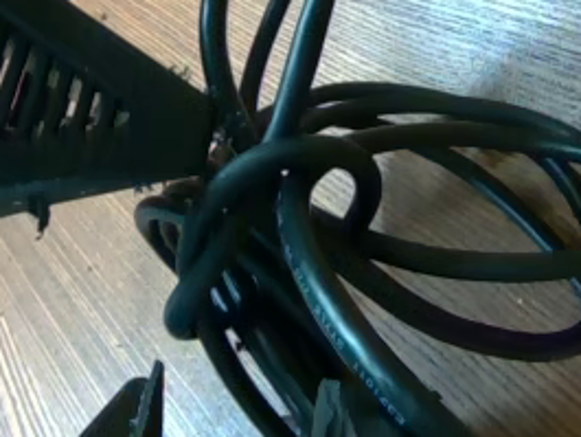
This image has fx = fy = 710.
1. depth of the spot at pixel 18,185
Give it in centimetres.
Around 12.3 centimetres
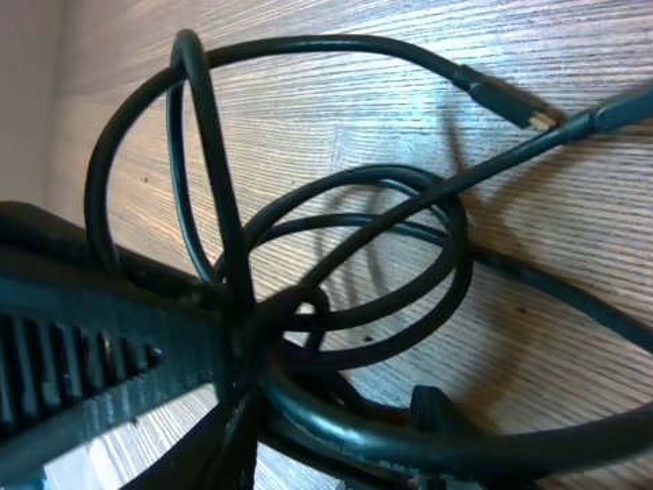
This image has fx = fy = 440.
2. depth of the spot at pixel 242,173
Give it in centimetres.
Around 26.5 centimetres
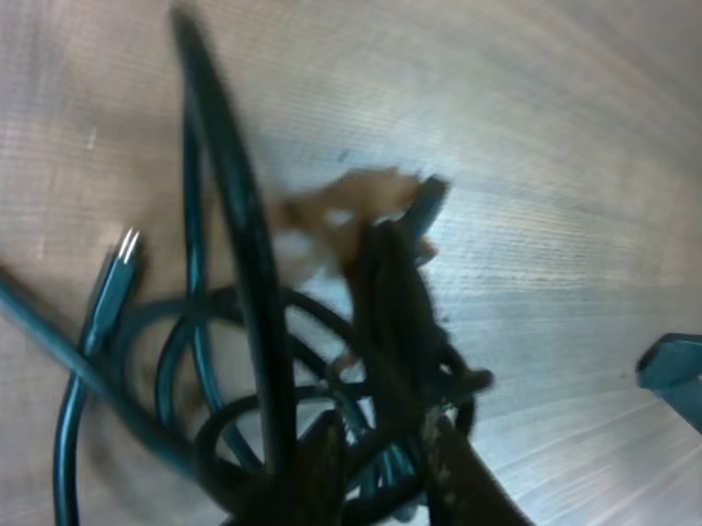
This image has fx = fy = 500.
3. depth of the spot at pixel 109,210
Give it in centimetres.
Around 15.0 centimetres
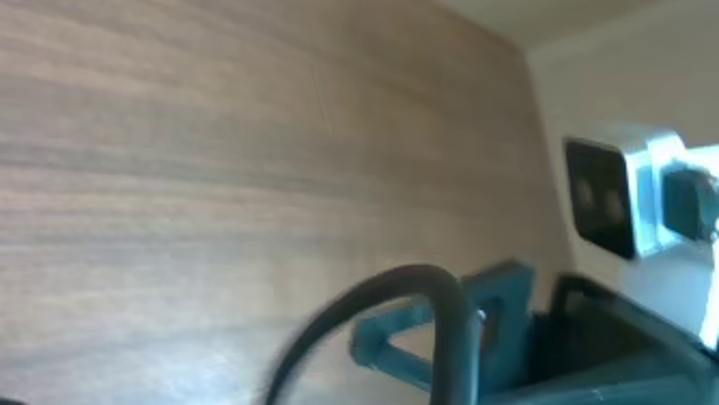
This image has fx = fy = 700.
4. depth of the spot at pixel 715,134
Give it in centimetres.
Around 81.3 centimetres
